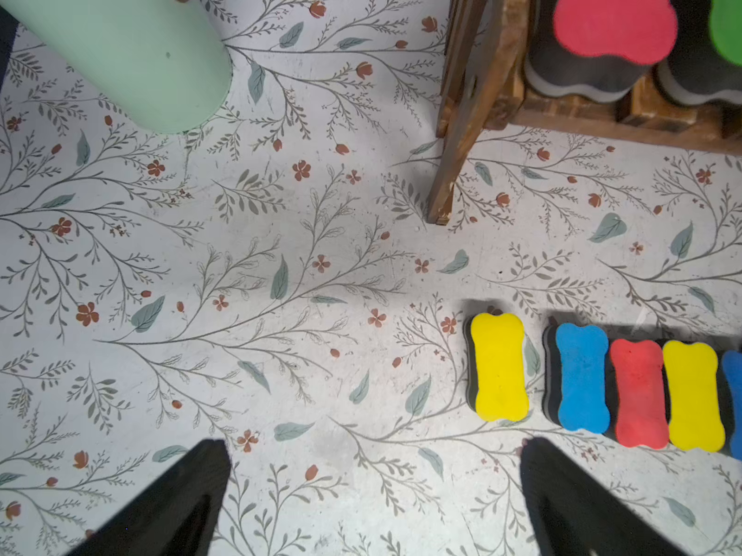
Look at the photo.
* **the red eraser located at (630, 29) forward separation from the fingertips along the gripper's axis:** 5.5 centimetres
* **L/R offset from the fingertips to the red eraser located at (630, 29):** Right 8.0 centimetres
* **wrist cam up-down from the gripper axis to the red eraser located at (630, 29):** Up 10.8 centimetres
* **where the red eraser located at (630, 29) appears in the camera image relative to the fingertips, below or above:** Above
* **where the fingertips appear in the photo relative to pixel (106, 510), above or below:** Above
